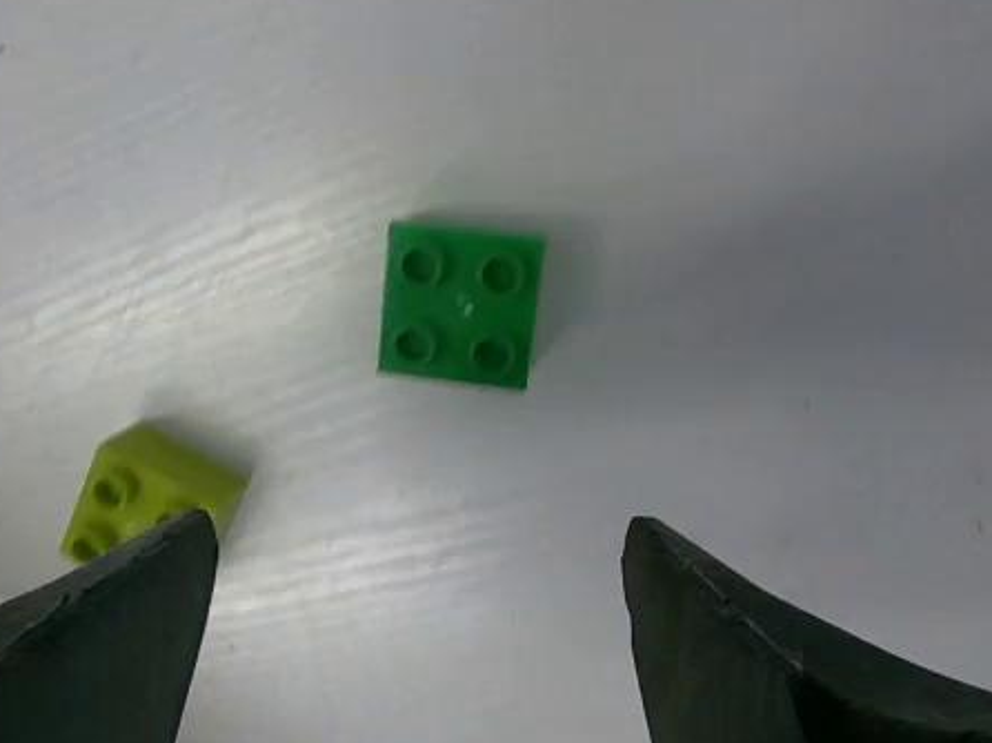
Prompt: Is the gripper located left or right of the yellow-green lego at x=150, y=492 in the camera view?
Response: right

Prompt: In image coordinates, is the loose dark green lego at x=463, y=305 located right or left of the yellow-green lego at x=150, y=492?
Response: right

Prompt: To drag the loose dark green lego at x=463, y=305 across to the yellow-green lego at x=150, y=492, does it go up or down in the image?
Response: down

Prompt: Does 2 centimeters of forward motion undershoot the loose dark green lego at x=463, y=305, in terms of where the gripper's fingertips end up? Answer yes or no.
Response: yes

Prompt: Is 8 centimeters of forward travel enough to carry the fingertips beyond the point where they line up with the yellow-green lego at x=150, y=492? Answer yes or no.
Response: yes

